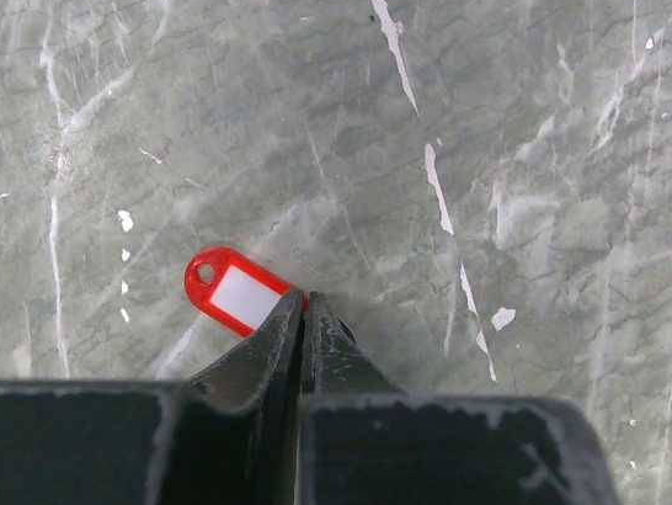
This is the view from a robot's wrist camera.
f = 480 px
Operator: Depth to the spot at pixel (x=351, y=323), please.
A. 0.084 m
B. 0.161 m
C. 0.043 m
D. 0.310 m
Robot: B.
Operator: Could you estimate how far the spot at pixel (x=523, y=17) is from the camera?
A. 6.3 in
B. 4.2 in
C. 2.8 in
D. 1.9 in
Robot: A.
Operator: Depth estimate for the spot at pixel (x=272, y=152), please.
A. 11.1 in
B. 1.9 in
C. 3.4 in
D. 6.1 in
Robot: D.
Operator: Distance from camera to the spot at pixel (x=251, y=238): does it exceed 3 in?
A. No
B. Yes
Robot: B.
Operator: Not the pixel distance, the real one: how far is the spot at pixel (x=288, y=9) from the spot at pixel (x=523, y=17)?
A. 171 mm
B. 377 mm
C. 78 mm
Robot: C.
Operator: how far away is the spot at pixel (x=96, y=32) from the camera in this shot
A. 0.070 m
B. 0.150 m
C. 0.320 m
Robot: B.
